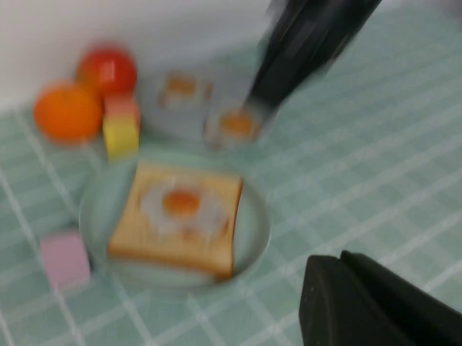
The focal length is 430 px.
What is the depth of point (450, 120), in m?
0.636
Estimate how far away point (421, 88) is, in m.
0.684
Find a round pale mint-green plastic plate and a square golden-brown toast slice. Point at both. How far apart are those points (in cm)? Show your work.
Round pale mint-green plastic plate: pixel (161, 279), depth ~ 39.3 cm
Square golden-brown toast slice: pixel (181, 248), depth ~ 39.4 cm
Gap across the image ~ 3.3 cm
Depth gap = 39.4 - 39.3 = 0.1 cm
Straight-line distance = sqrt(gap across the image**2 + depth gap**2) = sqrt(3.3**2 + 0.1**2) = 3.3 cm
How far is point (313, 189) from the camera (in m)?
0.514
